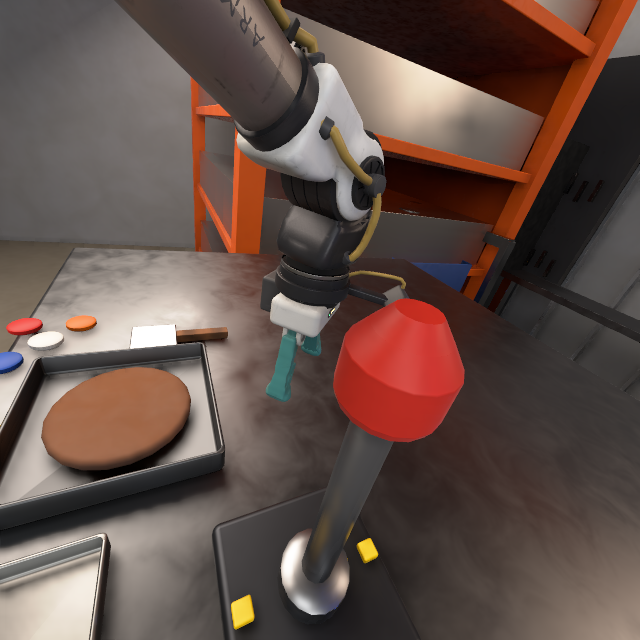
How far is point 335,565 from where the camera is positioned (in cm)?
25.0

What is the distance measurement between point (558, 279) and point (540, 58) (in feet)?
4.969

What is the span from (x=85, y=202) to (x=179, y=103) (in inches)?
48.06

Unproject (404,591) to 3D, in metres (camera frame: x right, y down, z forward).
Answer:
(0.083, 0.265, 0.289)

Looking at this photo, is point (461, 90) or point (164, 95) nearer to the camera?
point (461, 90)

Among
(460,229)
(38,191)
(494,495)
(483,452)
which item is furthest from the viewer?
(38,191)

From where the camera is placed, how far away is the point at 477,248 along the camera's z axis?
5.862ft

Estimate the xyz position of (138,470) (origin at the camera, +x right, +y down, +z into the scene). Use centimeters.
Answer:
(-18.8, 15.6, 30.8)

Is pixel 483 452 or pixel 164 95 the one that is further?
pixel 164 95

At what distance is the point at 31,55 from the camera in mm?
2122

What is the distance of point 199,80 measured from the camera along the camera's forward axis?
137mm

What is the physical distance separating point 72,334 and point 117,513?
0.350m

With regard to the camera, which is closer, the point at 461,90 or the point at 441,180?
the point at 461,90

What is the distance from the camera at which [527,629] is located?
11.10 inches

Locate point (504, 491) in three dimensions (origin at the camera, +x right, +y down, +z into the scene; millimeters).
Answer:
(252, 234, 405)

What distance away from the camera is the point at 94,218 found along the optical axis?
2766 millimetres

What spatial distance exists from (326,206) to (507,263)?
2.701 metres

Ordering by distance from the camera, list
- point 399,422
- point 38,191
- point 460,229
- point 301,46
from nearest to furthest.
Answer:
point 399,422 → point 301,46 → point 460,229 → point 38,191

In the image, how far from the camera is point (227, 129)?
2820 mm

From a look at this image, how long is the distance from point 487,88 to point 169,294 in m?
2.194

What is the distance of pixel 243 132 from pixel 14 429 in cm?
41.8

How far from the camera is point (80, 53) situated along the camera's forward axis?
220.9 centimetres

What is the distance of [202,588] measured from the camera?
0.867 ft
